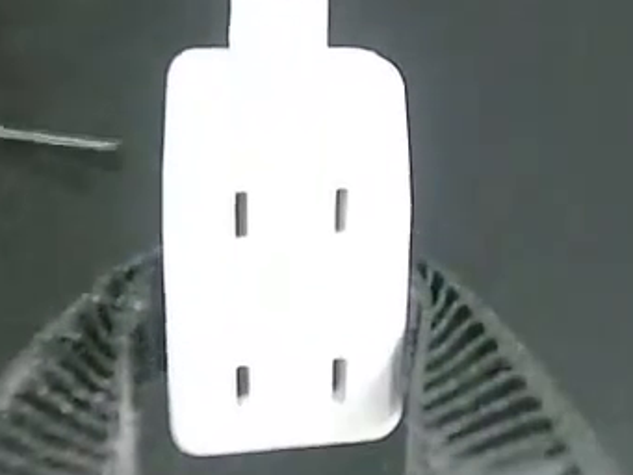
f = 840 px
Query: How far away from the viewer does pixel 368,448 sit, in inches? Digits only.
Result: 14.9
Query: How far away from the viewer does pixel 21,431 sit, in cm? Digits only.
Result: 9.2
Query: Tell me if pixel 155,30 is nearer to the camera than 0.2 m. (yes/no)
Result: no
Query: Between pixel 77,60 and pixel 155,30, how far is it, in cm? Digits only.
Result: 3.1
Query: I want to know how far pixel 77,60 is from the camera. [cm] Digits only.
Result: 29.7
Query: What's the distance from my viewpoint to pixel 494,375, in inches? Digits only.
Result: 4.0
